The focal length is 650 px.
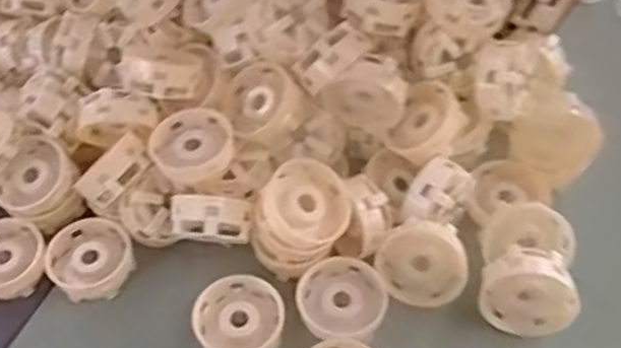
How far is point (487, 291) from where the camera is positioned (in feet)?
1.672

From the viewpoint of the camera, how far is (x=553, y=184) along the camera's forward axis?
58.3 cm

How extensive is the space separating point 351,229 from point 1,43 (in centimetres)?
38.2

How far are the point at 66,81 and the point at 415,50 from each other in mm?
304

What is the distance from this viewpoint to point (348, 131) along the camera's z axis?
576 millimetres

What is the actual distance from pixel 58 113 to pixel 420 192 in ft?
1.024

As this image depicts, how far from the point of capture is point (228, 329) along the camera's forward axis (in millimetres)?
494

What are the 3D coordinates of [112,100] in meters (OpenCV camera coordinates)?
(-0.161, -0.060, 0.520)

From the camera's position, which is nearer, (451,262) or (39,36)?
(451,262)

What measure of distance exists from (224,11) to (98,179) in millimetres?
172

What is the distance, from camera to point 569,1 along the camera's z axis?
54.2cm

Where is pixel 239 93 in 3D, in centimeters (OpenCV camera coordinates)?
(-6.2, -7.0, 56.2)

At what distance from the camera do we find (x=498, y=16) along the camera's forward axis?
524 mm

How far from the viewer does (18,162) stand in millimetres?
559

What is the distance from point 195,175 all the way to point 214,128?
0.185 ft

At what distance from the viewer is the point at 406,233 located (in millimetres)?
497

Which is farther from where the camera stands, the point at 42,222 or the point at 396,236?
the point at 42,222

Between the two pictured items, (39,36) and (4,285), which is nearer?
(4,285)

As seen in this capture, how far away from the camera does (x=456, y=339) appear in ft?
1.649

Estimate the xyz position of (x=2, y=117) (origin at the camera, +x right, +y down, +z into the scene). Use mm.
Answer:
(-261, -48, 538)

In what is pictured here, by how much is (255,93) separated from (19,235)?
0.782 ft
